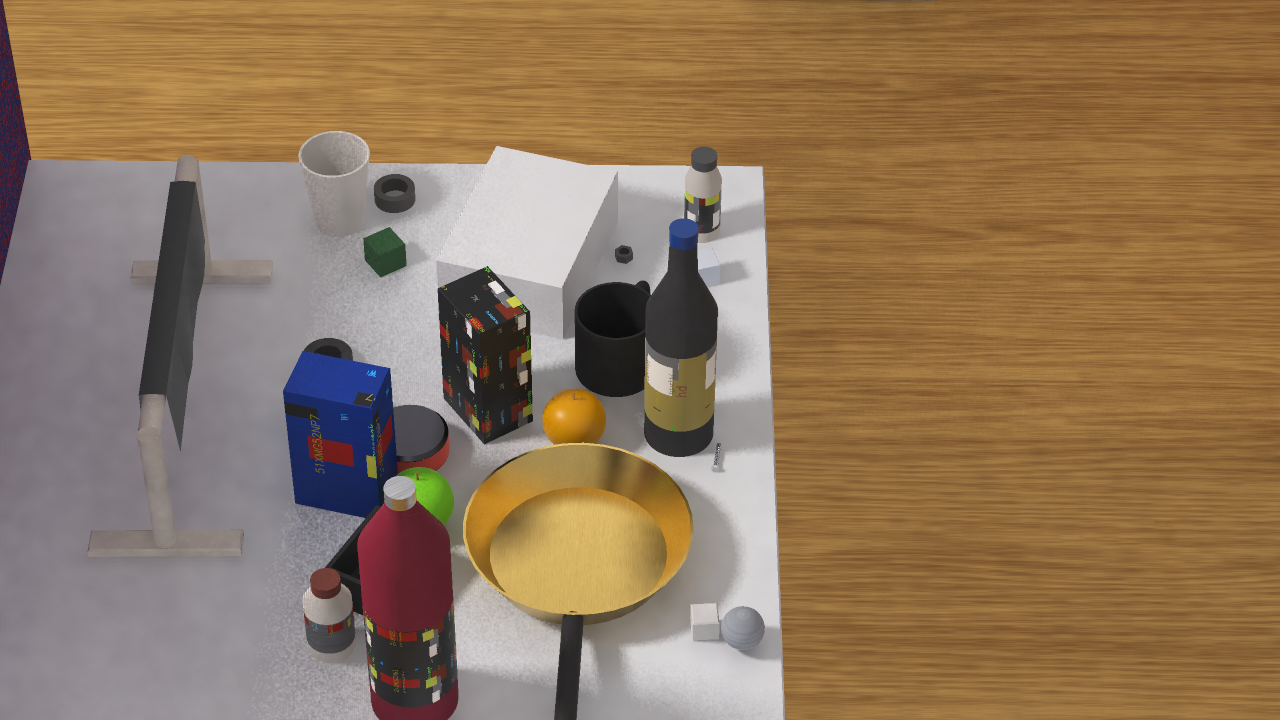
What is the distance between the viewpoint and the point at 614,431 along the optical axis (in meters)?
3.249

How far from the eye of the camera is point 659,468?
123.99 inches

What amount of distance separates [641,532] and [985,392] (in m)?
1.578

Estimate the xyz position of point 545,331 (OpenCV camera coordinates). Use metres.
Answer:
(-0.106, -0.032, 3.350)

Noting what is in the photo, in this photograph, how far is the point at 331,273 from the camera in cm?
342.4

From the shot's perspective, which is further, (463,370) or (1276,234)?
(1276,234)

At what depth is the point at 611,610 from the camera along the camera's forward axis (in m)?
3.010

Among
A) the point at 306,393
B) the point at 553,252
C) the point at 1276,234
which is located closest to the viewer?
the point at 306,393

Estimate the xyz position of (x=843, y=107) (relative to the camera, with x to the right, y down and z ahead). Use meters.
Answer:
(0.349, -0.433, 5.102)

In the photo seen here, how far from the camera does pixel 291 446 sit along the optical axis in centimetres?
310.6

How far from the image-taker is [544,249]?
10.948 ft

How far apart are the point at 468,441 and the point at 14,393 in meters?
0.509

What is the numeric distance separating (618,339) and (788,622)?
115.9 cm

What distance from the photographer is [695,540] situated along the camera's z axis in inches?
123.53

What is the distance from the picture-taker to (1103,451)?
4.531 m

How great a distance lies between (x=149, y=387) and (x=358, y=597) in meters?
0.302
